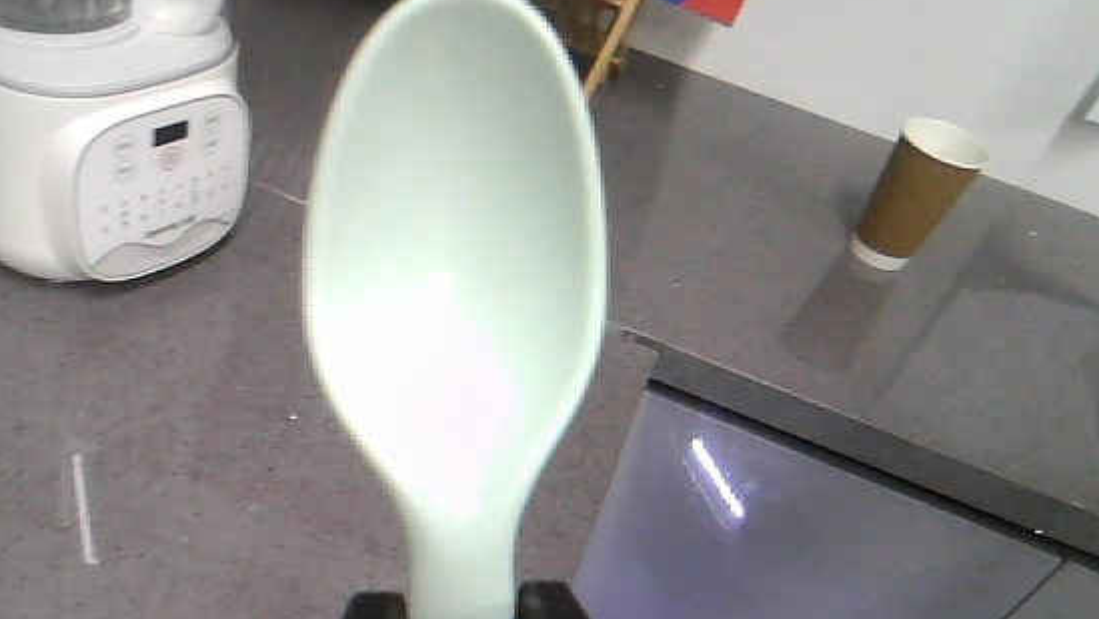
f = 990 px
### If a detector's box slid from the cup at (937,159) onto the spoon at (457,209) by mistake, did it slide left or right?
left

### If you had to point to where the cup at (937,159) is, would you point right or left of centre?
right

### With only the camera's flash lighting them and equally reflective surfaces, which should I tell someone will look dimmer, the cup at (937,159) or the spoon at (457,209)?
the cup

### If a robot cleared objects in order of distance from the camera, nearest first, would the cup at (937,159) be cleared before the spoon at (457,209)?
no

